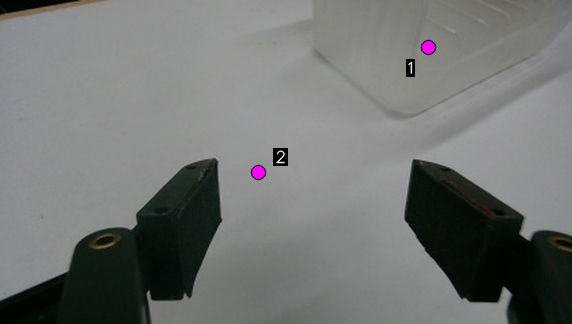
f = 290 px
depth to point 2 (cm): 19.7
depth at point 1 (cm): 20.3
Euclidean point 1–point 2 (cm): 14.6
